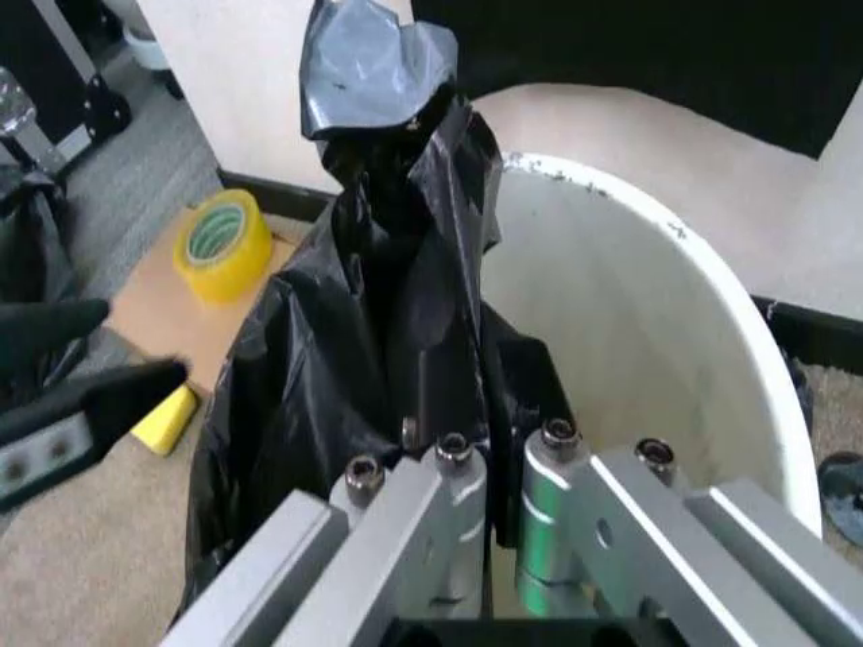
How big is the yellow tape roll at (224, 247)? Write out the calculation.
Physical span ≈ 13.4 cm
Edge pixels: (196, 210), (253, 284)
Apparent span = √((253 − 196)² + (284 − 210)²) = 93 px
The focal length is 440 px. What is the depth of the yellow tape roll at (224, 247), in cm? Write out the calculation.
Distance = focal length × physical span / apparent span = 440 × 13.4 / 93 = 63.4 cm
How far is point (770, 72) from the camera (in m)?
0.268
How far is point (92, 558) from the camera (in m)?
0.540
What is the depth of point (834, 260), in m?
0.360
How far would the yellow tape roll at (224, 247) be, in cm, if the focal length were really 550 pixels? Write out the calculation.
Distance = focal length × physical span / apparent span = 550 × 13.4 / 93 = 79.2 cm
